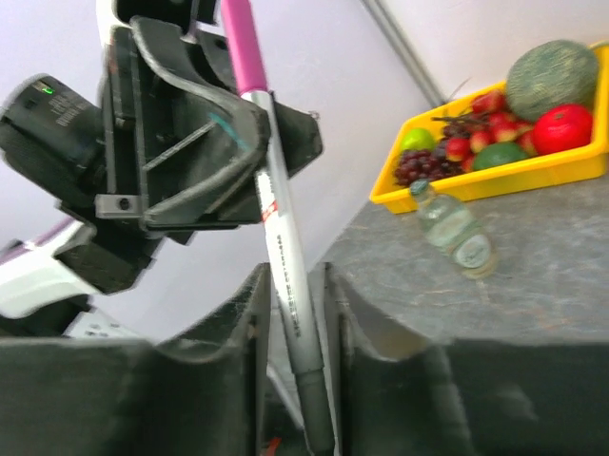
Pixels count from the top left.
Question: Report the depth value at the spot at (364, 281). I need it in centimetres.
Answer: 67.3 cm

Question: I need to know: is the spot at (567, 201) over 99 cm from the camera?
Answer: nope

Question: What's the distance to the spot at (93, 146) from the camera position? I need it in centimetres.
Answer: 23.0 cm

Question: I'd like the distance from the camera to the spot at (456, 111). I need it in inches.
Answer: 29.0 in

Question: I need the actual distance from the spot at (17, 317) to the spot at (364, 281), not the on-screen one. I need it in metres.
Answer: 0.505 m

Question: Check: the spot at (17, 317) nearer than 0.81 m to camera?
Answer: yep

